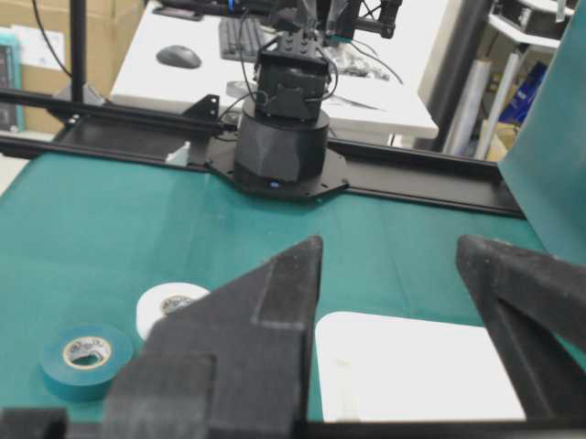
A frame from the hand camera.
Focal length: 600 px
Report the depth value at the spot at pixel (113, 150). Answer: 856 mm
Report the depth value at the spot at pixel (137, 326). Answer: 544 mm
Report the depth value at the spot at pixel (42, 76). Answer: 2502 mm
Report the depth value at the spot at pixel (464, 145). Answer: 2688 mm
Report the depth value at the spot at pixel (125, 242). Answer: 666 mm
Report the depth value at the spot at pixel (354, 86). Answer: 1392 mm
